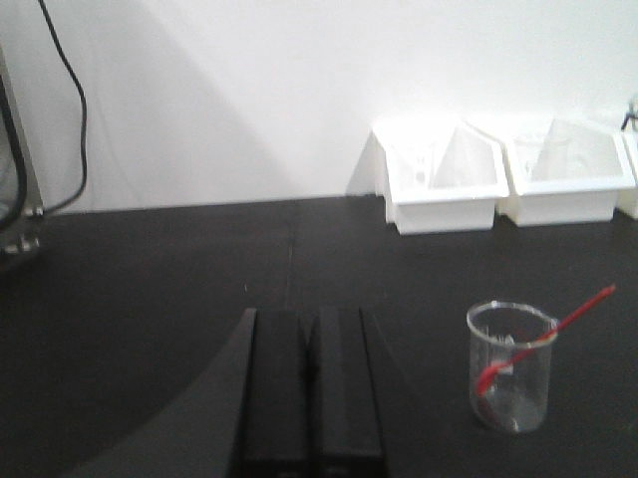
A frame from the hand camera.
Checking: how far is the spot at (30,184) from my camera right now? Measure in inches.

In this image, the depth of the spot at (30,184) is roughly 28.3 in.

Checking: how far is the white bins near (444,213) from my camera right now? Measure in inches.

In this image, the depth of the white bins near (444,213) is roughly 26.2 in.

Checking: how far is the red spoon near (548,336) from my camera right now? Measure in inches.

In this image, the depth of the red spoon near (548,336) is roughly 12.8 in.

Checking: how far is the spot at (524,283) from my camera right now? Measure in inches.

In this image, the depth of the spot at (524,283) is roughly 20.9 in.

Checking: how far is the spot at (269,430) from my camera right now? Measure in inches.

In this image, the depth of the spot at (269,430) is roughly 3.1 in.

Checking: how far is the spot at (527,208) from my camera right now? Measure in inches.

In this image, the depth of the spot at (527,208) is roughly 26.3 in.

